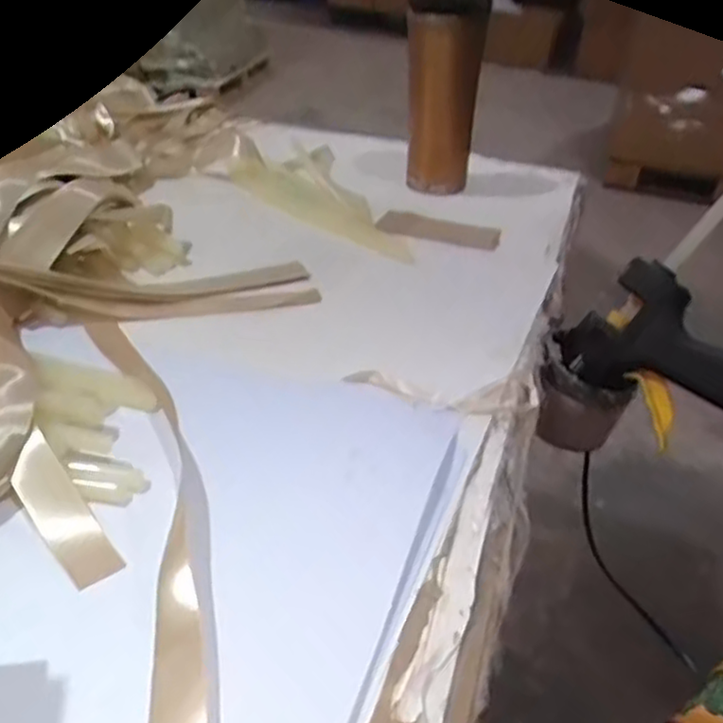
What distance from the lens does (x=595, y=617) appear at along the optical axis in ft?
3.703

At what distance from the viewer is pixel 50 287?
1.788 ft

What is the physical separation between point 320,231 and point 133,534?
403 millimetres

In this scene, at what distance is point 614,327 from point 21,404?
41.8 cm

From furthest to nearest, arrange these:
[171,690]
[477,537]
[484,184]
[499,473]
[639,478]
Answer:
[639,478], [484,184], [499,473], [477,537], [171,690]

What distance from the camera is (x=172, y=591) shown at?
32.5cm

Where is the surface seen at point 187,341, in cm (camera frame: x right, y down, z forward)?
(-12.8, -1.5, 53.2)

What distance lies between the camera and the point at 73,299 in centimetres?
54.6

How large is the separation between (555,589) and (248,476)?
883mm

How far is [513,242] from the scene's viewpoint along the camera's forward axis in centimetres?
68.4

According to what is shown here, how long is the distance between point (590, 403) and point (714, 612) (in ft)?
2.974

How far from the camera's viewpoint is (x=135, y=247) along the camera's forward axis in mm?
620

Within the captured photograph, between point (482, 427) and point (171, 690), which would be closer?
point (171, 690)

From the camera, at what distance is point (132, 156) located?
76.6cm

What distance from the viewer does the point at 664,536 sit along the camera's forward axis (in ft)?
4.477

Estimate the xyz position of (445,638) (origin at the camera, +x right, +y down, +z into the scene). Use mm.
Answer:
(38, 126, 331)

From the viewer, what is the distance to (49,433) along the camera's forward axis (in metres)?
0.403

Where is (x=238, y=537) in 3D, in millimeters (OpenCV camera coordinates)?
(-63, 91, 374)

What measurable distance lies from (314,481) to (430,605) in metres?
0.099

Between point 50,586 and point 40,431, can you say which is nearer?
point 50,586

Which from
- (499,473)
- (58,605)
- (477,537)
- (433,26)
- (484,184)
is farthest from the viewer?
(484,184)

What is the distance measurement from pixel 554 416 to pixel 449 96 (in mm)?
373
